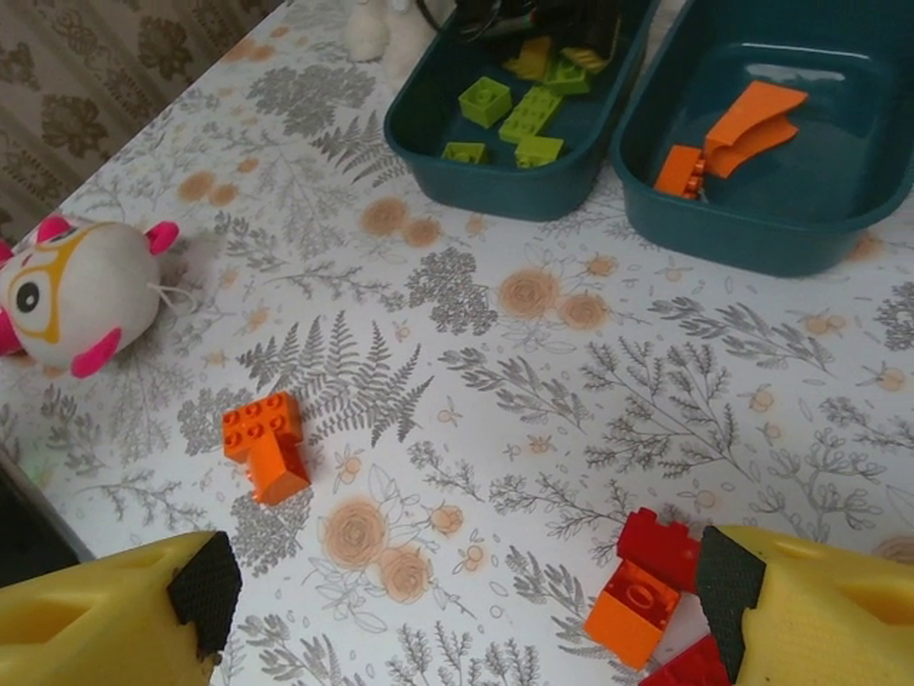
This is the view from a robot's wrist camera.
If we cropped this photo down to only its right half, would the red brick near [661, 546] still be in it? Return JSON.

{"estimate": "yes"}

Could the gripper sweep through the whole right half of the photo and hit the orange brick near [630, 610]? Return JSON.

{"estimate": "yes"}

